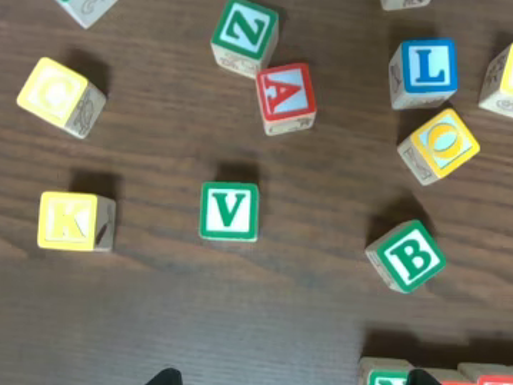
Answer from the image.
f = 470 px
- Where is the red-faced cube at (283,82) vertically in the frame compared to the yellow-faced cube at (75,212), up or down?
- Up
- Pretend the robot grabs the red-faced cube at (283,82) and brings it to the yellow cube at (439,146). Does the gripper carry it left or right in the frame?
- Right
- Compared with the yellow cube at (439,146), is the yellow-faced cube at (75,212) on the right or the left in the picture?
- Left
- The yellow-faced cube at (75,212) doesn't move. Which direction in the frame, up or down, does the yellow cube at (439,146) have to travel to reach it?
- Down
